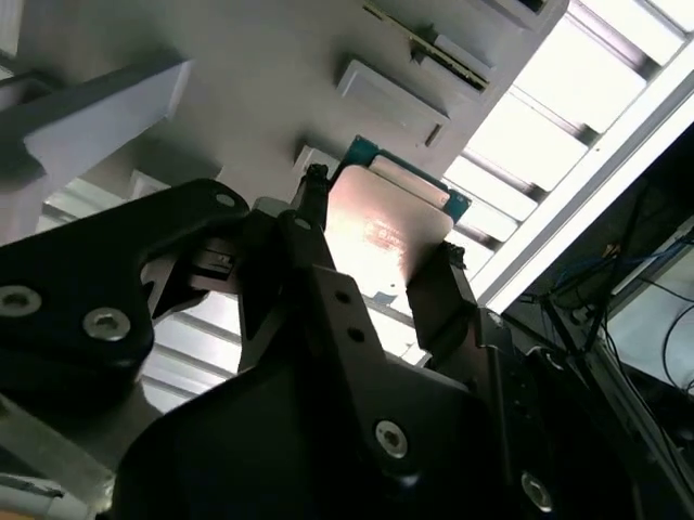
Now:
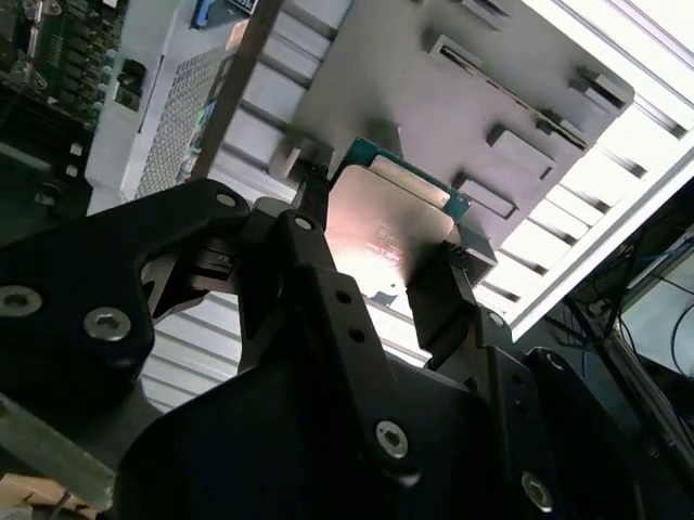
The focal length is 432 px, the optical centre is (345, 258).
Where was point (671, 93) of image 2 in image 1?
[634, 0]
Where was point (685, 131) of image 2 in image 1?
[659, 68]
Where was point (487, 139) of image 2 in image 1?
[338, 80]
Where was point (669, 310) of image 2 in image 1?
[660, 317]
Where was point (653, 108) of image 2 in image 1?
[605, 28]
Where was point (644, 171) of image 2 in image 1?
[597, 136]
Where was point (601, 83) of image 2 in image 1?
out of view
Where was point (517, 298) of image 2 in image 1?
hidden
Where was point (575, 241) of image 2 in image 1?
[501, 243]
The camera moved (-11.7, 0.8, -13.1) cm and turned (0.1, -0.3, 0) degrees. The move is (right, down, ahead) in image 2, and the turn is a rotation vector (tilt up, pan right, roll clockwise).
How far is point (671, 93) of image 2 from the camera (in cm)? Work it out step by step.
In image 1: (634, 0)
Lens distortion: small
Without the rotation = (634, 0) rotated by (-0.1, 0.3, 0) degrees = (637, 0)
Disparity in y = 0 - 93 = -93 px
Pixels from centre = 0 - 258 = -258 px
Depth = (focal length * move down - pixels from centre * move ahead) / disparity = (432 * 0.8 - (-258) * (-13.1)) / (-93) = (345.6 - 3379.8) / (-93) = -3034.2 / (-93) = 32.6 cm
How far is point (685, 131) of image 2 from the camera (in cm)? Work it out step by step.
In image 1: (659, 68)
Lens distortion: small
Without the rotation = (659, 68) rotated by (-0.1, 0.3, 0) degrees = (662, 68)
Disparity in y = 68 - 131 = -63 px
Pixels from centre = 68 - 258 = -190 px
Depth = (focal length * move down - pixels from centre * move ahead) / disparity = (432 * 0.8 - (-190) * (-13.1)) / (-63) = (345.6 - 2489) / (-63) = -2143.4 / (-63) = 34.0 cm
